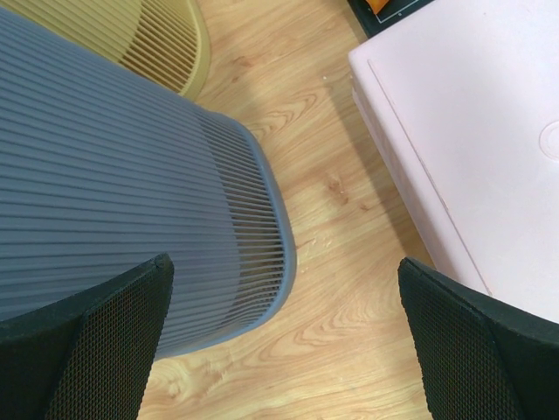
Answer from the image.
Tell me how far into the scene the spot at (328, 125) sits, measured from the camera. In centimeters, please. Its depth is about 38.0 cm.
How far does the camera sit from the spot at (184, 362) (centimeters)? About 41.2 cm.
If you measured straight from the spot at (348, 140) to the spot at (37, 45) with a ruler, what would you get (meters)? I'd say 0.263 m.
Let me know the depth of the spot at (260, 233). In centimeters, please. Approximately 33.1 cm.
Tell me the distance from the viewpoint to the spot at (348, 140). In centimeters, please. 37.1 cm from the camera.
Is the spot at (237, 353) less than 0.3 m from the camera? no
